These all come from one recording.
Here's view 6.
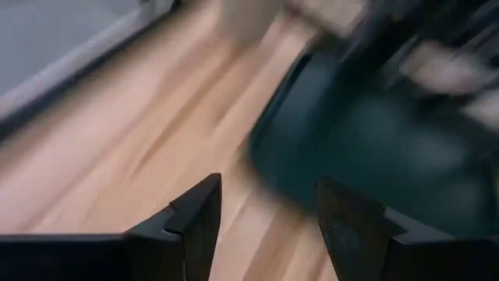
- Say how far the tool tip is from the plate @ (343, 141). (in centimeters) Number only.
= 37.7
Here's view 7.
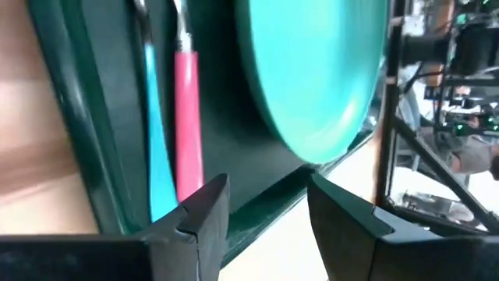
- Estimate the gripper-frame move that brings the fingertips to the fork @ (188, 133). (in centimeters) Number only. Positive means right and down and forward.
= [-4.7, -1.0, 4.6]
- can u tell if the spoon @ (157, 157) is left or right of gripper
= left
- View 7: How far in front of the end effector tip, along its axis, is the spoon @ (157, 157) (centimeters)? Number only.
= 3.5
